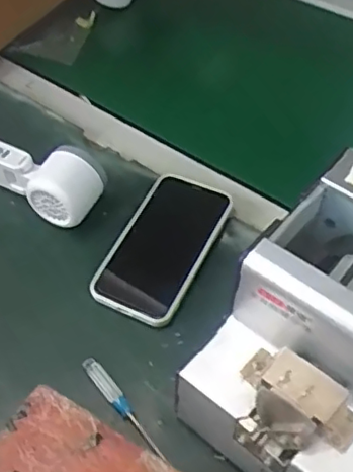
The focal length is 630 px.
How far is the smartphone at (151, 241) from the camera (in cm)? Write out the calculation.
Opposite edges: (200, 183), (126, 315)
Actual size across the view ≈ 13.1 cm
Apparent size = √((200 - 126)² + (315 - 183)²) = 151 px
Depth = focal length · actual size / apparent size = 630 · 13.1 / 151 = 54.7 cm
